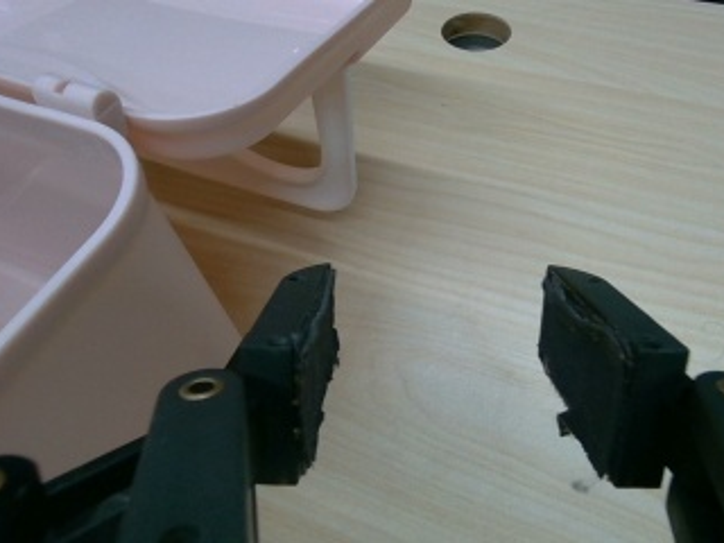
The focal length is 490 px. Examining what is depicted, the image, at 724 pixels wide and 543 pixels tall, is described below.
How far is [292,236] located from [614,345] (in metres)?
0.204

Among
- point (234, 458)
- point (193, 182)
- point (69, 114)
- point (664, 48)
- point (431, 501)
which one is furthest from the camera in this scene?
point (664, 48)

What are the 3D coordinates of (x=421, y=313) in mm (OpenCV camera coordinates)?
(28, 19, 227)

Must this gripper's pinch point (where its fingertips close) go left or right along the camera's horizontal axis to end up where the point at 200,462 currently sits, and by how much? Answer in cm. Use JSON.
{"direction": "left", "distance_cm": 3.4}

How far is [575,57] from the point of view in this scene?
32.0cm

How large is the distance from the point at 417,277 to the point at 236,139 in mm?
123

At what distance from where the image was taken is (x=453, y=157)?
27.9 cm

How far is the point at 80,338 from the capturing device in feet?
0.349

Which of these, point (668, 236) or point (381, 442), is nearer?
point (381, 442)

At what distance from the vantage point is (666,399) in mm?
68

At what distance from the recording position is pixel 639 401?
0.226 feet

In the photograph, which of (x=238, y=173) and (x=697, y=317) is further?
(x=238, y=173)

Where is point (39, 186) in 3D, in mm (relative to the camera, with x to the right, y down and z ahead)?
(-104, -28, 166)

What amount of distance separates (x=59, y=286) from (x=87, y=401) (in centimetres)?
2.2

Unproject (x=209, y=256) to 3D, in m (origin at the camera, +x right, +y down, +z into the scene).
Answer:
(-0.078, -0.008, 0.258)

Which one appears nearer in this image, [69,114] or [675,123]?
[69,114]

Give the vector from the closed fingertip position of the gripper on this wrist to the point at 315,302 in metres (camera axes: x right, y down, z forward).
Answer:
(-0.025, -0.001, -0.024)

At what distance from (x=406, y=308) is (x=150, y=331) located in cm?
12.5

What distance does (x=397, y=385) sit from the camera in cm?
20.9

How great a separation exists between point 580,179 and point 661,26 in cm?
16.9

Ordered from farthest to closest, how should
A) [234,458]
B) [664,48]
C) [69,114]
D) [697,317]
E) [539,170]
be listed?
1. [664,48]
2. [539,170]
3. [697,317]
4. [69,114]
5. [234,458]

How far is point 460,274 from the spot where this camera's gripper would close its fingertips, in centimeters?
12.8

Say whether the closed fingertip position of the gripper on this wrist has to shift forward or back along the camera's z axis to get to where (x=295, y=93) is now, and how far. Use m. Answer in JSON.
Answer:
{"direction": "forward", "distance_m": 0.039}

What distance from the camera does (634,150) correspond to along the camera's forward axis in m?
0.269

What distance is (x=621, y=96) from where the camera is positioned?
0.295 meters

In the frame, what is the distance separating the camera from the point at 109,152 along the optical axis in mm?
123
